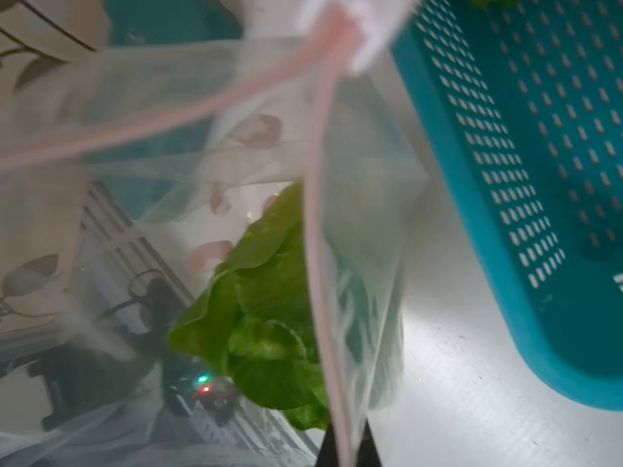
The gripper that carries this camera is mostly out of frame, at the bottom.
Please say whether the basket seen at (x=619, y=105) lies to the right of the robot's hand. Yes.
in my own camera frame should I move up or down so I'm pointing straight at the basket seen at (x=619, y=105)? Up.
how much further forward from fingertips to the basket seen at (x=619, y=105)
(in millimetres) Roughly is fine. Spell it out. One hundred sixty-six millimetres.
